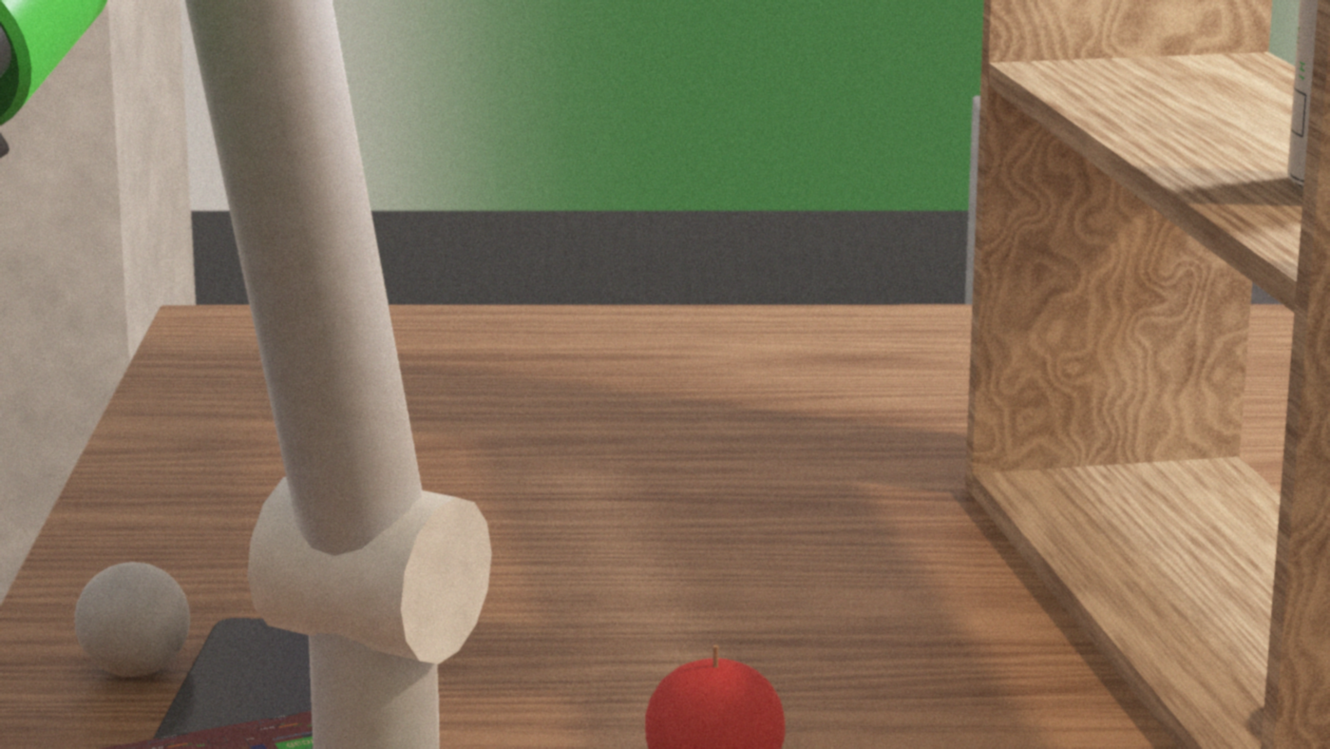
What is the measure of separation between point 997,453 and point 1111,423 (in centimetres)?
7.0

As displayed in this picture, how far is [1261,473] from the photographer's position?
5.569 feet

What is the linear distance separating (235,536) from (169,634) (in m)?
0.204

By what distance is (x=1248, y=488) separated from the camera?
163.7cm

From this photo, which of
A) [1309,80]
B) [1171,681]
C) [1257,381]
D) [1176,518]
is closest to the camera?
[1309,80]

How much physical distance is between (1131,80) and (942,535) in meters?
0.275

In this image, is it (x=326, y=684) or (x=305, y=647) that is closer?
(x=326, y=684)

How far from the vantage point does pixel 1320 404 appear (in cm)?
117.8

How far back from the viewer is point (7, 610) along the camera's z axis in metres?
1.495

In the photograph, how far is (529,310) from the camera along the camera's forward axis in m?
2.008

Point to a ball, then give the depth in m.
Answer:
(132, 619), 1.385 m

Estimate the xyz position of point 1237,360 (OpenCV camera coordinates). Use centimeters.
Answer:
(33.6, -0.8, 166.7)

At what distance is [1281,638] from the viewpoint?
1.211 m

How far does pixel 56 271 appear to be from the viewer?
8.199ft

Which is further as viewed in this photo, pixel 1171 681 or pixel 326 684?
pixel 1171 681

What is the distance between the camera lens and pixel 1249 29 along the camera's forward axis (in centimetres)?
160.3

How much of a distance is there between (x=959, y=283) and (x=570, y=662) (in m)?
4.020

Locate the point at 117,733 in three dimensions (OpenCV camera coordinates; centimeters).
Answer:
(-26.2, 17.1, 135.5)
